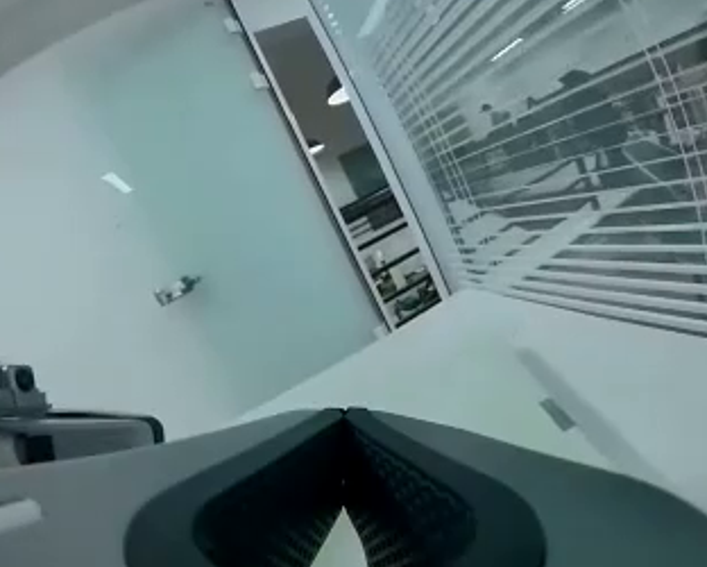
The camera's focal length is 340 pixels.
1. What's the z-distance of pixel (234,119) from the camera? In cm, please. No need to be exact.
Maybe 140 centimeters.
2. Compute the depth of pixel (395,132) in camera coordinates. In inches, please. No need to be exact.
25 inches from the camera.
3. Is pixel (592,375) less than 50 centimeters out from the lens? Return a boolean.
True
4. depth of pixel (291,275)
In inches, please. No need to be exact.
Its depth is about 61 inches.
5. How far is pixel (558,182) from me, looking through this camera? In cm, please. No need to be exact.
Close to 36 centimeters.
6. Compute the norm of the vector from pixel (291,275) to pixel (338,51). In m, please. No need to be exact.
1.05 meters
